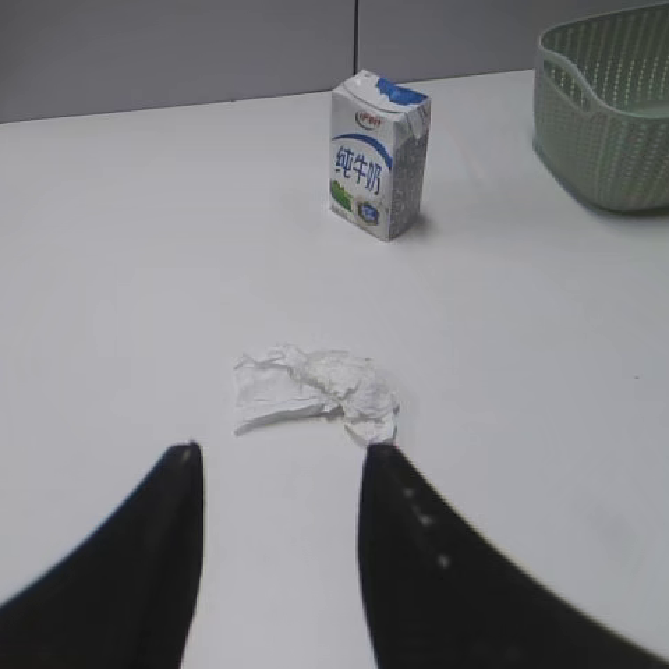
Q: how far are the fingertips from the white tissue wad located at <285, 383> (millimetres)? Digits only. 315
